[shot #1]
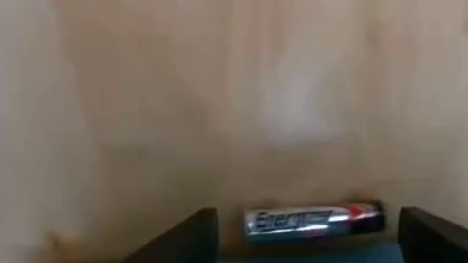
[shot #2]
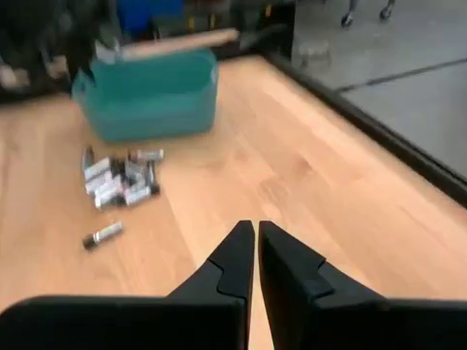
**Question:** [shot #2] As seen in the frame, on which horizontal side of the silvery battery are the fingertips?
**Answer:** right

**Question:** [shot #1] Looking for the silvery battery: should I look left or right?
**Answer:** right

